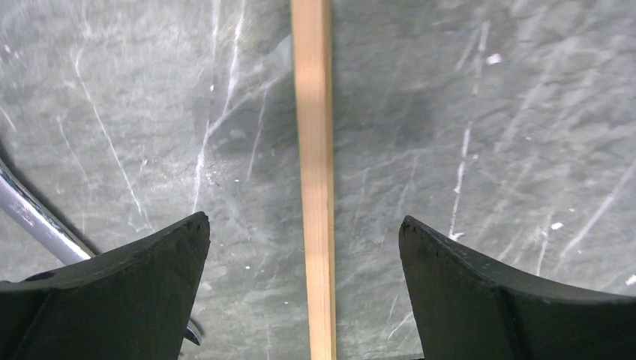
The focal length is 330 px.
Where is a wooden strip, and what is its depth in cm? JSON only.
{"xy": [314, 136], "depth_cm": 17.5}
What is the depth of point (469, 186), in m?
0.22
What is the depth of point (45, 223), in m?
0.20
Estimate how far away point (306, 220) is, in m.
0.20
